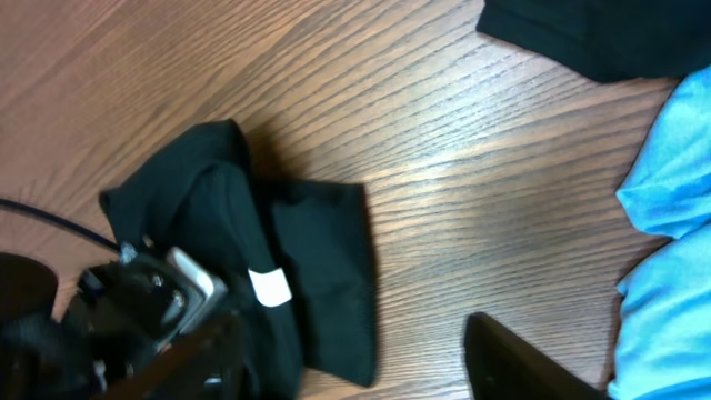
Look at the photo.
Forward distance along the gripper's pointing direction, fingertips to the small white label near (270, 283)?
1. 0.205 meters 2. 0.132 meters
2
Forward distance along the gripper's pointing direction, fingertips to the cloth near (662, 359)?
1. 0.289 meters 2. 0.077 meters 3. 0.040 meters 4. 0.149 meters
2
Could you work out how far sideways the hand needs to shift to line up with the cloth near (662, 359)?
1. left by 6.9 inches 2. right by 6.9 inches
2
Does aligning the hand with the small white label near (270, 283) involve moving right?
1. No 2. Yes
1
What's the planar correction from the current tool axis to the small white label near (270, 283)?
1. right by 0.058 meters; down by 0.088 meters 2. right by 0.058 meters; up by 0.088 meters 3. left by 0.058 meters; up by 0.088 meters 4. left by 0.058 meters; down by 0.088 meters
4
